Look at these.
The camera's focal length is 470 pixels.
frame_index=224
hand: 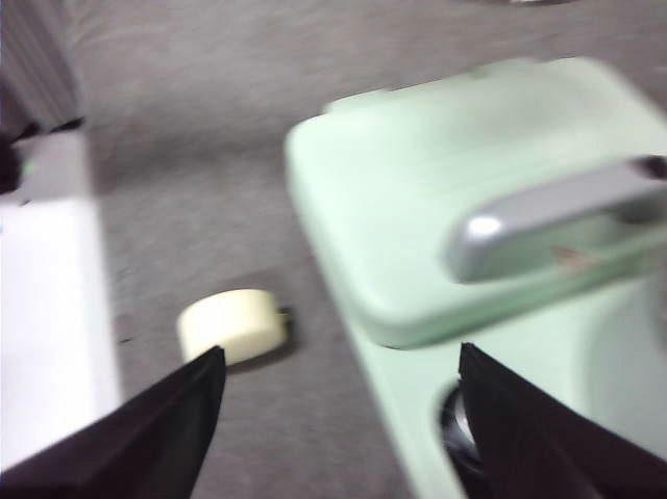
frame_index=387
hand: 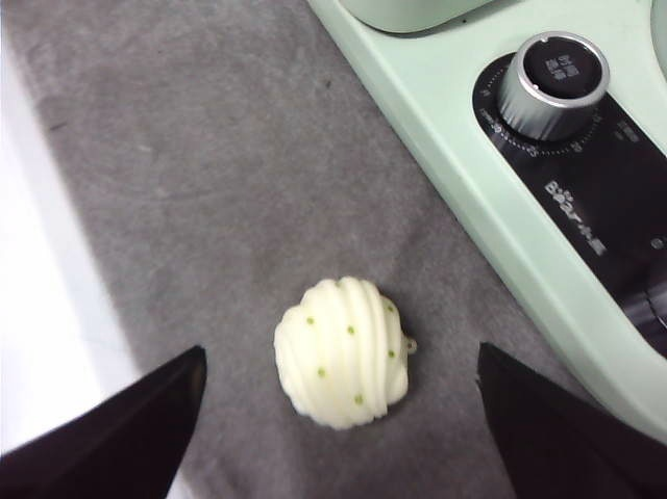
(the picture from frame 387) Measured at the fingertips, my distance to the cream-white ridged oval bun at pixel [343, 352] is 0.04m.
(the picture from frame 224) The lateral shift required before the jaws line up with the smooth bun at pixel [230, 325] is 0.07m left.
